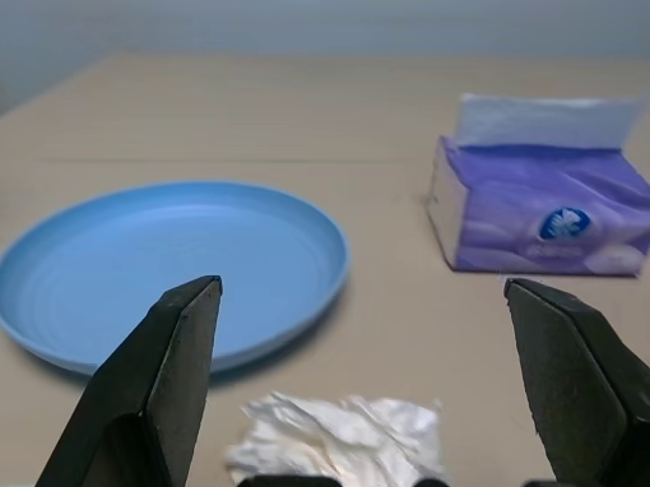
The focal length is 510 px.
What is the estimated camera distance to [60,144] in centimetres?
50.8

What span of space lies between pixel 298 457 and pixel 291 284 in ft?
0.380

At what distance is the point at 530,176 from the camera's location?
30.1 centimetres

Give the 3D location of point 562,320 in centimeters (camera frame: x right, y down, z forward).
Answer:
(4.5, 1.5, 9.5)

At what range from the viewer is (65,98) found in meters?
0.682

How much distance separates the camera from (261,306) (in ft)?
0.875

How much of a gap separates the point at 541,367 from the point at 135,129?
0.544 metres

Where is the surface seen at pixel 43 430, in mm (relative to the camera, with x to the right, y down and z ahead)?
(-113, 75, 198)

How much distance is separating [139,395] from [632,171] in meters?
0.325

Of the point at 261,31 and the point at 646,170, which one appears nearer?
the point at 646,170

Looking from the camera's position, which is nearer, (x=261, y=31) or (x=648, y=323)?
(x=648, y=323)

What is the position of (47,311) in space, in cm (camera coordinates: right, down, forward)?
(-14.0, 3.4, 24.8)

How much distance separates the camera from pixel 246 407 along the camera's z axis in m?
0.209

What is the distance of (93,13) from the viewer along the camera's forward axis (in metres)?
1.286

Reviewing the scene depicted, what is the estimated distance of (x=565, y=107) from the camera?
0.287 meters

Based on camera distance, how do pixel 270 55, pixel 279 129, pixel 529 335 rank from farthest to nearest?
pixel 270 55 → pixel 279 129 → pixel 529 335

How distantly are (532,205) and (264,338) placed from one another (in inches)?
6.75

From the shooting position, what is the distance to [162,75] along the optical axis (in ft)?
2.697

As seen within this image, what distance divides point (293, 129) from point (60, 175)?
0.815 feet

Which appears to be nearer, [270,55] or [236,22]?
[270,55]

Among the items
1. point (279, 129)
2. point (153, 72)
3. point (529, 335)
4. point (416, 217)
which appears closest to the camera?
point (529, 335)

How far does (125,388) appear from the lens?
0.077 meters

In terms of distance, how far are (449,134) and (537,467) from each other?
17.03 inches
